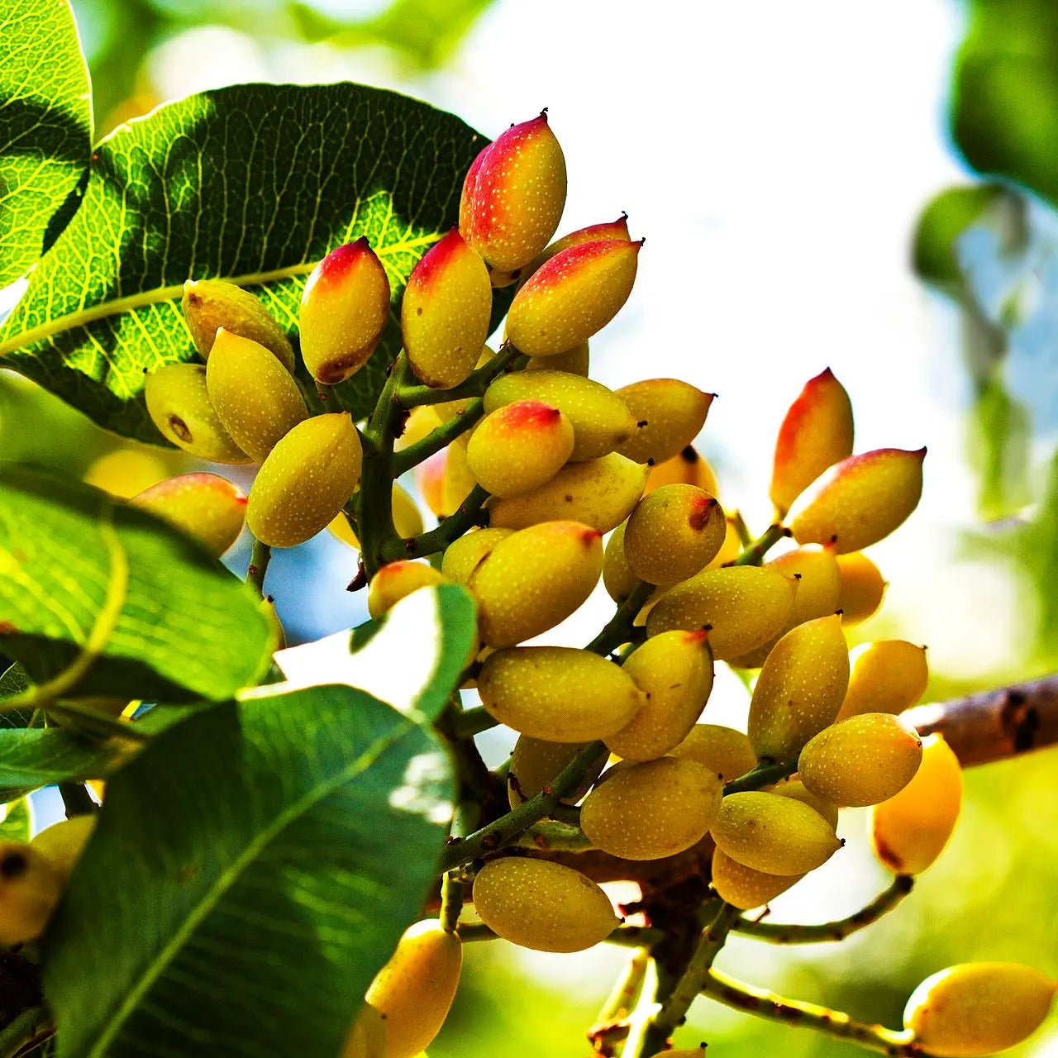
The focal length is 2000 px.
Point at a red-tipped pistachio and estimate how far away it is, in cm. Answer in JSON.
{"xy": [446, 313], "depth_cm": 26.8}
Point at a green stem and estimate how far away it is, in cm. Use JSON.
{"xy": [831, 926], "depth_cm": 31.2}
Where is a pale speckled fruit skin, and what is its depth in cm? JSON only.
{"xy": [558, 693], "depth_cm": 23.9}
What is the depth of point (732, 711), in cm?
39.3
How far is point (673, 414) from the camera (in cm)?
28.5
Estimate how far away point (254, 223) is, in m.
0.321
